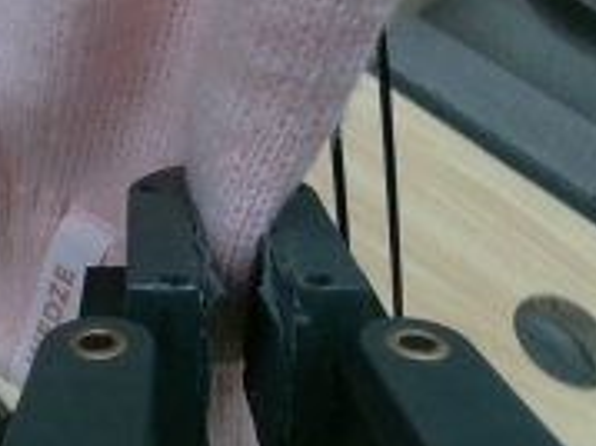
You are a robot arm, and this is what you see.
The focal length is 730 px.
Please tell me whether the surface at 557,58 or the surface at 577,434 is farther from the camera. The surface at 557,58.
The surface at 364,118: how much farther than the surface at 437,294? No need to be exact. 69 millimetres.
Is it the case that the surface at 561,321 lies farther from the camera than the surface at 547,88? No.
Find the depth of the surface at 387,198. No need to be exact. 389 millimetres.
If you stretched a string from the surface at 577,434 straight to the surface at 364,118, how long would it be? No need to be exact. 195 millimetres.
